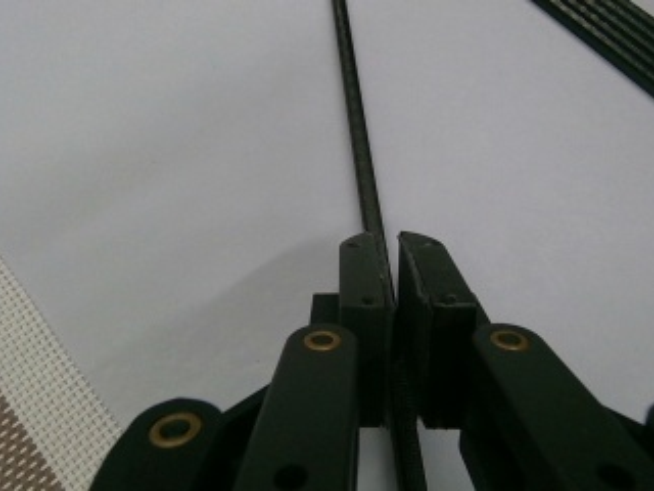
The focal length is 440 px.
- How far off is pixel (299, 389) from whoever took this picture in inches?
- Maybe 2.4 inches.
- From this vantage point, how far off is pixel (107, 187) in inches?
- About 4.7 inches.
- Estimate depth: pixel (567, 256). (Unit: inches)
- About 4.6 inches from the camera.
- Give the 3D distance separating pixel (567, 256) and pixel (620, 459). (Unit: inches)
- My estimate is 3.2 inches.
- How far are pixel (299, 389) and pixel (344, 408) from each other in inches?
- It's about 0.3 inches.
